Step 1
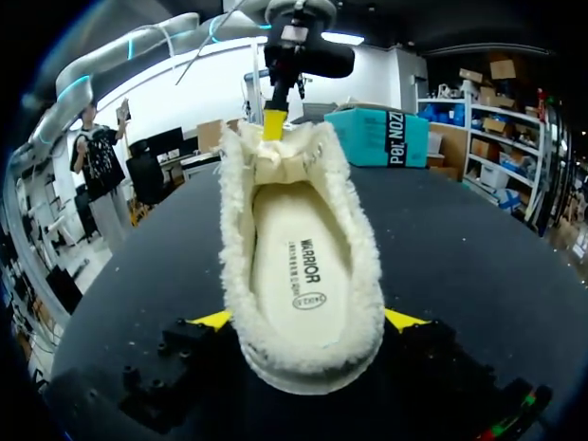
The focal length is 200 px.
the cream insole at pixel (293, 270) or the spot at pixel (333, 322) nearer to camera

spot at pixel (333, 322)

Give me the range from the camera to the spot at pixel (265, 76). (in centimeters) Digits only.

142.2

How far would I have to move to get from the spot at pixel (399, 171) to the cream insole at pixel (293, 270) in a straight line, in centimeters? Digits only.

42.3

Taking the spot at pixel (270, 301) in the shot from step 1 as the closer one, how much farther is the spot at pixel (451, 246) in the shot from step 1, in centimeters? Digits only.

5.7

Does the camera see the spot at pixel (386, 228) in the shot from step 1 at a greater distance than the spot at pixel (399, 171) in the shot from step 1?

no

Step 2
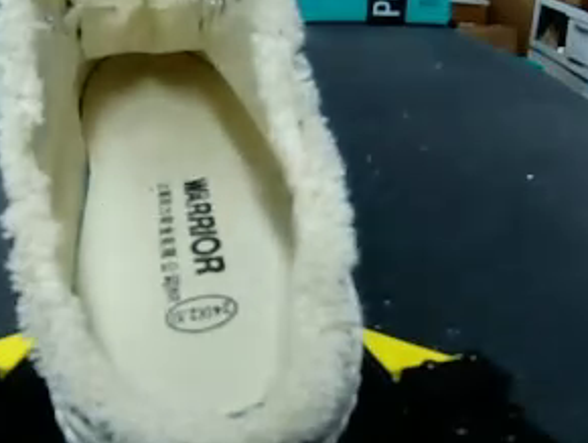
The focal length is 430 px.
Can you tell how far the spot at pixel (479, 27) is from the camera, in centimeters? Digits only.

179.9

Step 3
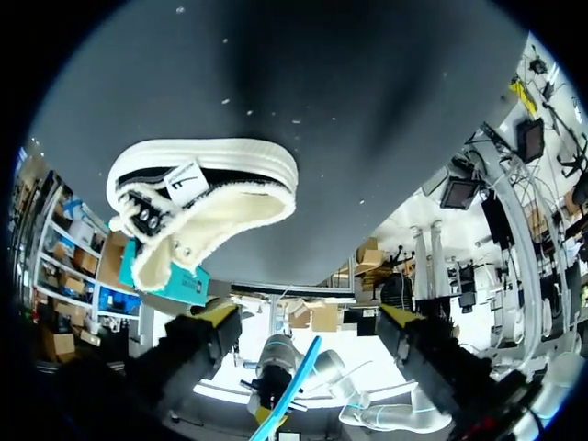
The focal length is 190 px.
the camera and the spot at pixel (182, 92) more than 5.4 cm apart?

yes

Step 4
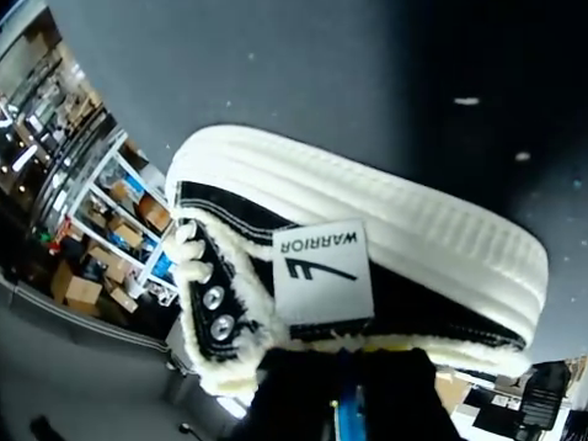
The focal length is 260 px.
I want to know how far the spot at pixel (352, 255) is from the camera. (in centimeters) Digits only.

8.7

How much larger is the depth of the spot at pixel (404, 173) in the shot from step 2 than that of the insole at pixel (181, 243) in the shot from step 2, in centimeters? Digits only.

9.3

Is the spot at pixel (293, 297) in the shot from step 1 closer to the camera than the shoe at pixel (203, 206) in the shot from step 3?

yes

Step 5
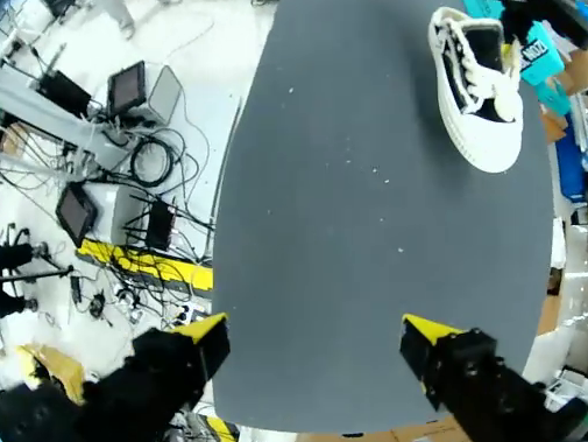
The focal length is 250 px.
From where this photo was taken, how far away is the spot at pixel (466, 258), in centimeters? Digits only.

31.2

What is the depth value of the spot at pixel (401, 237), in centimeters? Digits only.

31.2

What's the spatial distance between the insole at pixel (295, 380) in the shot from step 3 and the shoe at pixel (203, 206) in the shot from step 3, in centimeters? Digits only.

19.3

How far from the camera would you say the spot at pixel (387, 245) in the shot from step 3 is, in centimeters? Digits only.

234.4

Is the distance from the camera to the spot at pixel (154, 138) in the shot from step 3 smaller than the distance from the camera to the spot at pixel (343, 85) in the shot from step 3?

no

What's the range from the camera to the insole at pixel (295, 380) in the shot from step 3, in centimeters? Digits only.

16.2

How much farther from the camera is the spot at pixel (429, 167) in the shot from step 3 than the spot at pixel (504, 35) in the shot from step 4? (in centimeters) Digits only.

13.6

